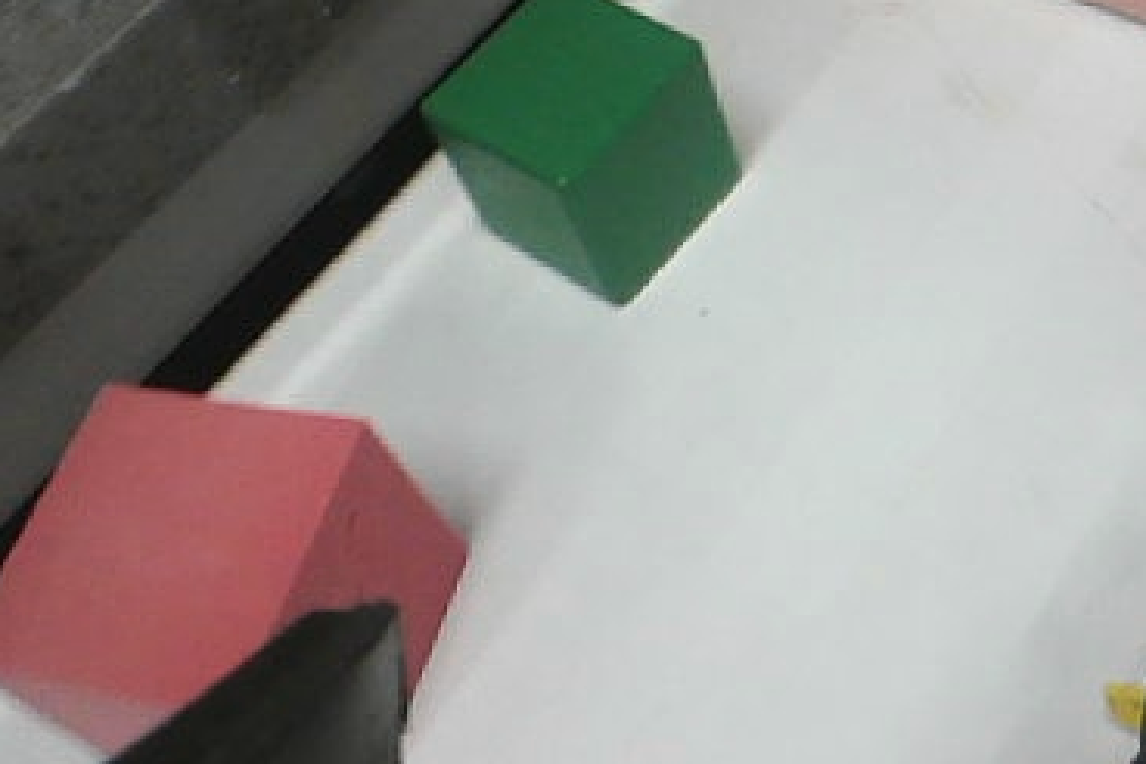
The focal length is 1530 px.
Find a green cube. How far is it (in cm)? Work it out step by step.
Position in the image: (582, 135)
Edges: (493, 35), (689, 231)
Apparent size = √((689 − 493)² + (231 − 35)²) = 277 px
True size ≈ 6.2 cm
Distance from the camera = focal length × true size / apparent size = 1530 × 6.2 / 277 = 34.2 cm
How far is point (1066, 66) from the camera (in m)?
0.38
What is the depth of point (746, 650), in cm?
30.8
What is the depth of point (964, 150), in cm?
36.7
